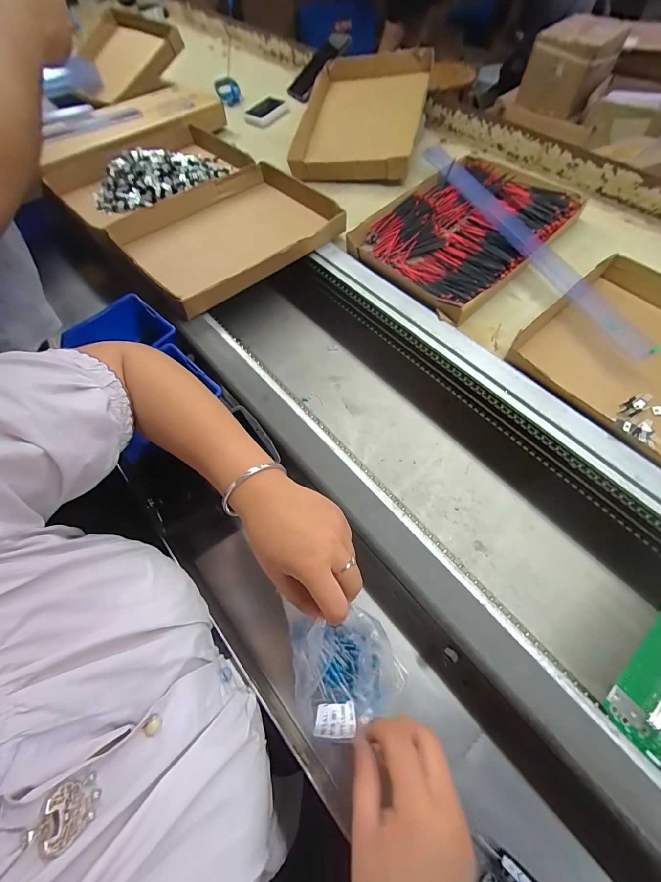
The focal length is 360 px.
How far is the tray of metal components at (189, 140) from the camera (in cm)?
65.8
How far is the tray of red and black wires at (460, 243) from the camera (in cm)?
56.3
